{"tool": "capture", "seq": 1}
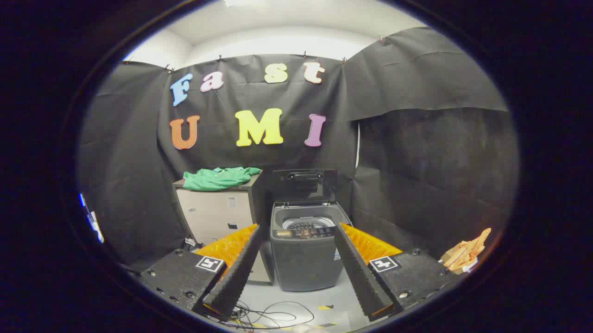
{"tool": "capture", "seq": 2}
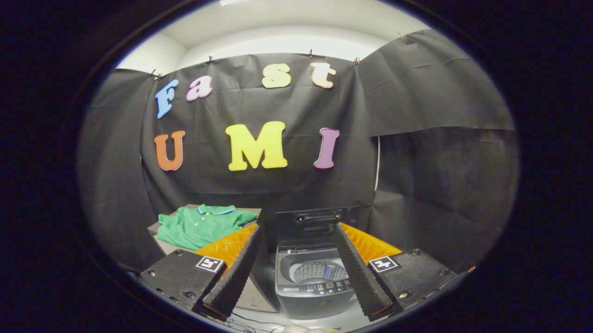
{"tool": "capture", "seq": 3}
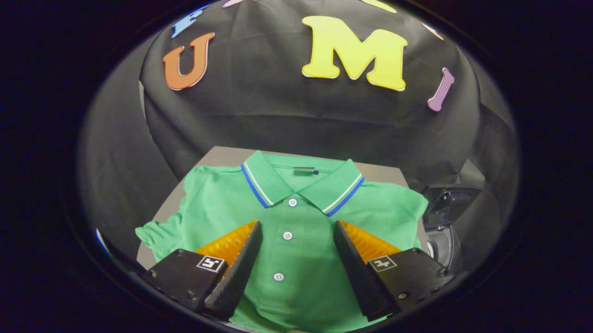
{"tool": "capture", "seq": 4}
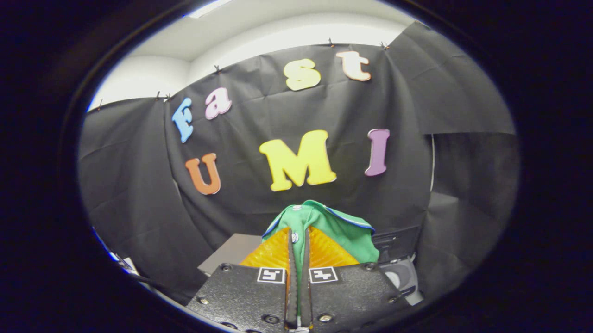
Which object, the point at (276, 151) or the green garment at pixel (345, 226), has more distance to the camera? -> the point at (276, 151)
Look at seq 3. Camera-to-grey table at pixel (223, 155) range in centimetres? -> ~25.5 cm
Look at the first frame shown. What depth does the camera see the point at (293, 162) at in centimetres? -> ~120.7 cm
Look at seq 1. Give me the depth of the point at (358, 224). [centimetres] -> ~111.0 cm
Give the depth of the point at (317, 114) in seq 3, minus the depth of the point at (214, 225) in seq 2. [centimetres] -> 12.8 cm
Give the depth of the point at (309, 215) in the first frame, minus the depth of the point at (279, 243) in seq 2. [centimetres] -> 24.7 cm
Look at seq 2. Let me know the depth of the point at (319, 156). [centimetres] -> ~94.1 cm
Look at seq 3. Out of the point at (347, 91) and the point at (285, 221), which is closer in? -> the point at (285, 221)
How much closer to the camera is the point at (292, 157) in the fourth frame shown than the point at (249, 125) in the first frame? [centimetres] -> 27.1 cm
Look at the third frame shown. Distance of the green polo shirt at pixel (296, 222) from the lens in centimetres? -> ~14.7 cm
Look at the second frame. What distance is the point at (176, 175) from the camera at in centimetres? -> ~77.4 cm
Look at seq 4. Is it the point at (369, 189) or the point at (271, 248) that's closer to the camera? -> the point at (271, 248)
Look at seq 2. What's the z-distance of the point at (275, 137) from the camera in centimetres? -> ~84.6 cm
